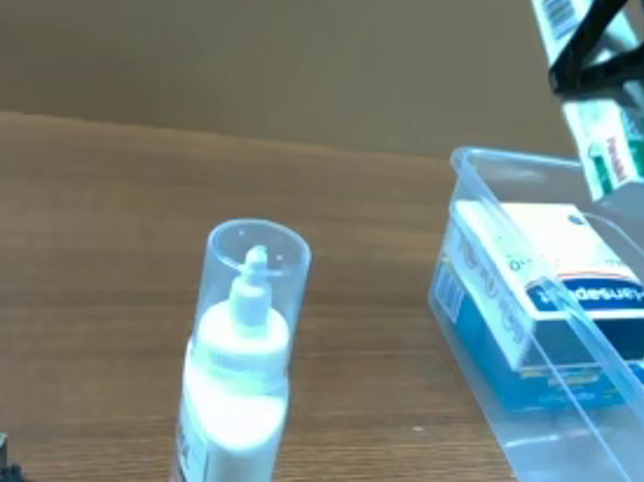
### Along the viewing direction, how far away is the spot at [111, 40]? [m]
Maybe 0.569 meters.

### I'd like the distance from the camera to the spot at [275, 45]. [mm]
595 millimeters, roughly.

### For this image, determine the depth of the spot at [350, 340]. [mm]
424 millimeters.

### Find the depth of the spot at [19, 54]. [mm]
About 563 millimeters.

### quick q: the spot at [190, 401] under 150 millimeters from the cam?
no

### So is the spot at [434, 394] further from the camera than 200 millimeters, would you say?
yes

